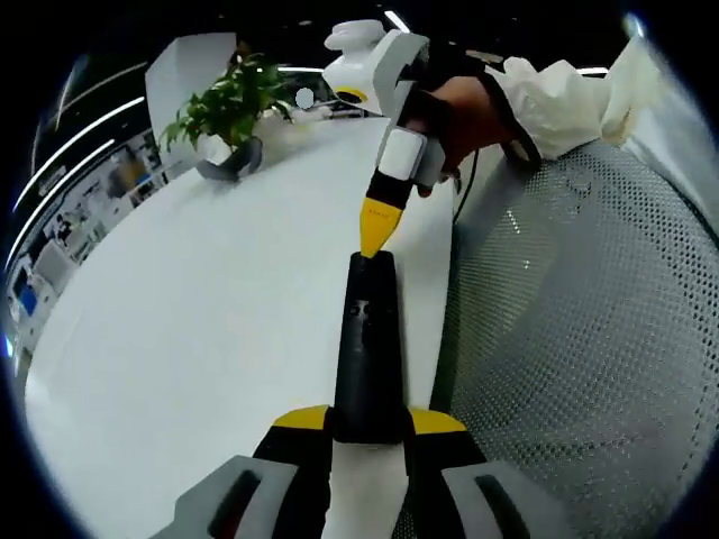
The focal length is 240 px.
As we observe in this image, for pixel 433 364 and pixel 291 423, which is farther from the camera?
pixel 433 364

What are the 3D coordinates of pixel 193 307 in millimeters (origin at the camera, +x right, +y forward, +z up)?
(-175, 186, -17)

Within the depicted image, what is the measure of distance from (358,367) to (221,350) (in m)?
0.115

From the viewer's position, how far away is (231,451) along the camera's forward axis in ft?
0.335

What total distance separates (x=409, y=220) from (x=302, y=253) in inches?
4.93

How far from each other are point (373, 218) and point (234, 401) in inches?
6.12

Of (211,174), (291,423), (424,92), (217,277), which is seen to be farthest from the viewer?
(211,174)

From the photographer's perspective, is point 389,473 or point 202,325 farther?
point 202,325

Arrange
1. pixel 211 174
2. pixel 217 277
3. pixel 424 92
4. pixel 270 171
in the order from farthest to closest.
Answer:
pixel 270 171, pixel 211 174, pixel 217 277, pixel 424 92

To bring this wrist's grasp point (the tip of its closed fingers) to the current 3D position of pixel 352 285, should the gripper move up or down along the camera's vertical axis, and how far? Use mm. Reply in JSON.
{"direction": "up", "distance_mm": 53}

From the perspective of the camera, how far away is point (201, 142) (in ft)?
1.412

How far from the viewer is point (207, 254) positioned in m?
0.246

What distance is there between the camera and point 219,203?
36.1 centimetres

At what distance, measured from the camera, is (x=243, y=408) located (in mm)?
124

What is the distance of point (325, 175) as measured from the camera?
1.276 feet

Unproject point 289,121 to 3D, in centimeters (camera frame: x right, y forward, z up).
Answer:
(-23.1, 51.5, 46.9)

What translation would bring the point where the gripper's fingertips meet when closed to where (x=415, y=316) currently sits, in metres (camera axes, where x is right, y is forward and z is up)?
(0.034, 0.048, 0.031)

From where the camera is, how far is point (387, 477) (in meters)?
0.097

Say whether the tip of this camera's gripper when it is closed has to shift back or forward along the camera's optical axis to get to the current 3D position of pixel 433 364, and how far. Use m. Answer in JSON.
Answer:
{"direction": "forward", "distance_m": 0.020}

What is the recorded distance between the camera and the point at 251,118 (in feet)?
1.311

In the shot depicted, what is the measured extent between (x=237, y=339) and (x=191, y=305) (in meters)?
0.082

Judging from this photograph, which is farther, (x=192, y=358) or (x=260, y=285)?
(x=260, y=285)

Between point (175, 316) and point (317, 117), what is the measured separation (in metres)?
1.985

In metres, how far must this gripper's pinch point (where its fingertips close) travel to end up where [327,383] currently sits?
0.030

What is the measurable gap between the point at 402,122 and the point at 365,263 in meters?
0.106

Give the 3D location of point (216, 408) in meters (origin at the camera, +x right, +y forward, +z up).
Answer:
(-0.106, 0.122, -0.081)

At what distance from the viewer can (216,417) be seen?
0.117 meters
